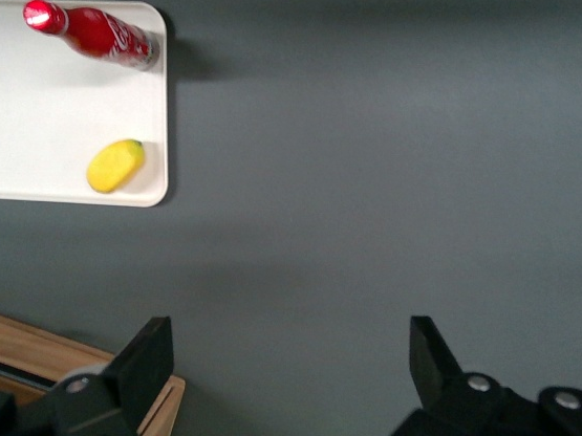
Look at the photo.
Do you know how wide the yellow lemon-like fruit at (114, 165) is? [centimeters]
5.0
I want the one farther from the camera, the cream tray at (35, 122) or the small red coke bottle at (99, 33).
cream tray
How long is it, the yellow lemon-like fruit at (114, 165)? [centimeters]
8.4
